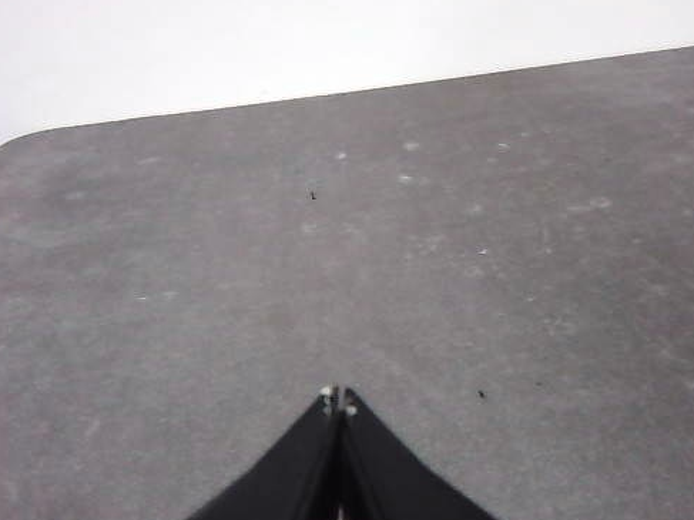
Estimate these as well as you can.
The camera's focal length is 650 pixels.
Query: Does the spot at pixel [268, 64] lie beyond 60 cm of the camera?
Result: Yes.
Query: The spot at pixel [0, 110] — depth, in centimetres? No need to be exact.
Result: 72 cm.
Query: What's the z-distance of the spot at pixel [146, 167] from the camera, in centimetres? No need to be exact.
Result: 63 cm.
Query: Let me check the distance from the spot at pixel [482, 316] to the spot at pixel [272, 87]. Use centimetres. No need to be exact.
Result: 47 cm.
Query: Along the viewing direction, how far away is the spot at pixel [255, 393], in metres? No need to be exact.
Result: 0.32 m.
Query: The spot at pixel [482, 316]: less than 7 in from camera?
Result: No.
